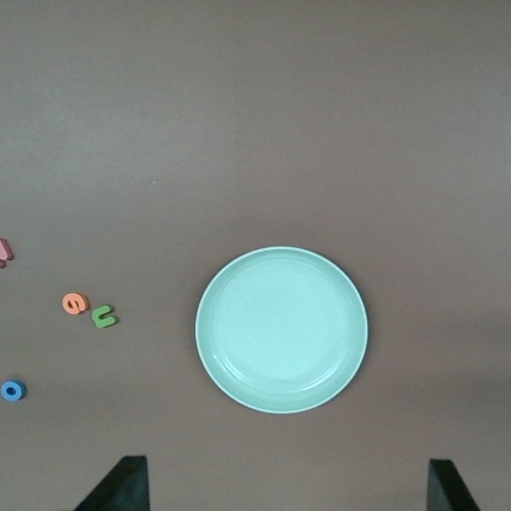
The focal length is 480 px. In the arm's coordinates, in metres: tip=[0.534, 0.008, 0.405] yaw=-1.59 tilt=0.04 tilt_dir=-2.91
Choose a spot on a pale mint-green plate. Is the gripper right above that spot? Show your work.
Pale mint-green plate: at (280, 322)
Spot straight below the gripper: (307, 296)
Gap right in the image ≈ -0.032 m
Gap up in the image ≈ -0.032 m
Image right, in the arm's axes = (cos(yaw), sin(yaw)) = (cos(-1.59), sin(-1.59)) = (-0.019, -1.000)
Image up, in the arm's axes = (-sin(yaw), cos(yaw)) = (1.000, -0.019)
Move = gap right × image right + gap up × image up = -0.032 × (-0.019, -1.000) + (-0.032) × (1.000, -0.019) = (-0.031, 0.033) m
Target = tip + move = (0.534, 0.008) + (-0.031, 0.033) = (0.503, 0.041) m
Distance to move = √((-0.031)² + 0.033²) = 0.045 m
Lined up (within 0.02 m)? 0.045 ≥ 0.02, so no
